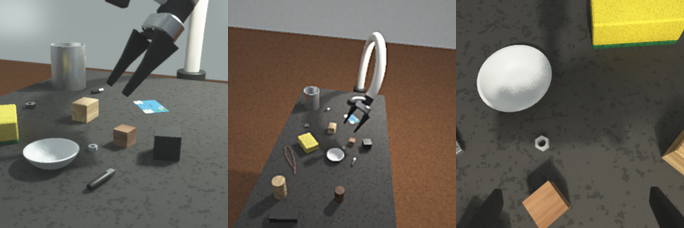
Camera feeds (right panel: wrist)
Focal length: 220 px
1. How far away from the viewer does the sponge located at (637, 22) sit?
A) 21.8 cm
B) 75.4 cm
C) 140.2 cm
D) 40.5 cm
A
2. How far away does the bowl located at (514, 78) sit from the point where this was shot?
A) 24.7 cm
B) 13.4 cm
A
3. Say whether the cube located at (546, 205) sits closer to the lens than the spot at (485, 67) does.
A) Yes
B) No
A
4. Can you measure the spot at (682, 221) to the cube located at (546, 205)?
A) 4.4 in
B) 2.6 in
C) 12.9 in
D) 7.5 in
A
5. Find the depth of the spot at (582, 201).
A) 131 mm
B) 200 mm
B
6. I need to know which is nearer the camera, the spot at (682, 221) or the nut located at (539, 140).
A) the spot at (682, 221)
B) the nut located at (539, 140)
A
